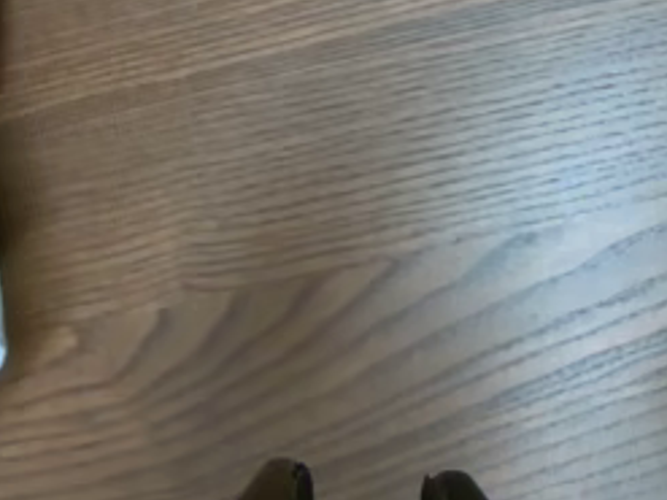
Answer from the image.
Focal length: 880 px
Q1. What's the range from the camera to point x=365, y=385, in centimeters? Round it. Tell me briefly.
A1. 35 cm.

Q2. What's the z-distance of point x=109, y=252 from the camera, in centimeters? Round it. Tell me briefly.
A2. Around 36 cm.

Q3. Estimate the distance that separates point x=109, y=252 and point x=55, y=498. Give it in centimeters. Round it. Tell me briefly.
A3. approx 10 cm

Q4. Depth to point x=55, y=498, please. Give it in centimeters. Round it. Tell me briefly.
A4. Estimated at 36 cm.

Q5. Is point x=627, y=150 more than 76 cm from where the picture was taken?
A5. Nope.

